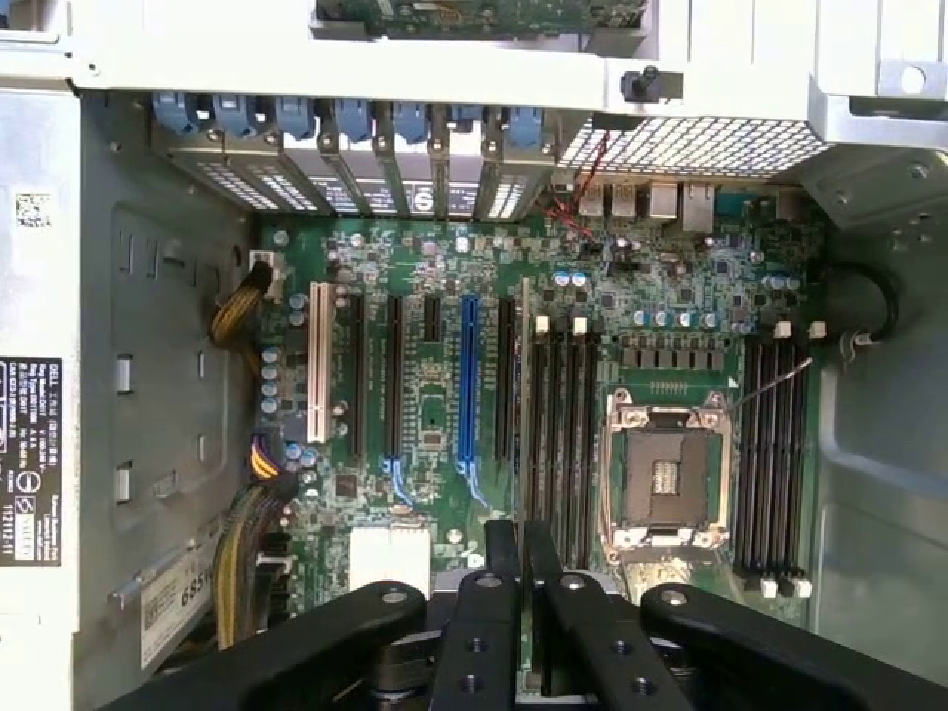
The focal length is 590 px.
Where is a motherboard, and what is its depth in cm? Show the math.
Location: (541, 369)
Edge pixels: (258, 396), (813, 408)
Span in pixels = √((813 - 258)² + (408 - 396)²) = 555 px
Real span ≈ 31.8 cm
Depth = focal length × real span / span in pixels = 590 × 31.8 / 555 = 33.8 cm
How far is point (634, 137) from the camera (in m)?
0.238
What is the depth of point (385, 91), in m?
0.173
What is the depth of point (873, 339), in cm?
30.2
